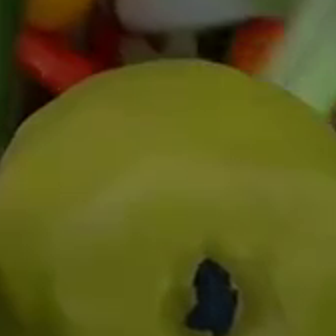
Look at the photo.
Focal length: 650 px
Tell me the distance from the viewpoint to the green apple at (185, 276). Spell it out. Answer: Three inches.
Tell me the distance from the viewpoint to point (11, 94). Spell it out. Answer: Eleven inches.
Tell me the distance from the viewpoint to point (56, 159). Spell it out. Answer: Four inches.
Tell me the distance from the viewpoint to point (4, 59). Spell it out. Answer: Eleven inches.
Tell me the distance from the viewpoint to point (160, 246). Spell it out. Answer: Three inches.
Tell me the distance from the viewpoint to point (276, 202). Spell it out. Answer: Three inches.
Which is closer: point (309, 149), point (138, 0)? Answer: Point (309, 149).
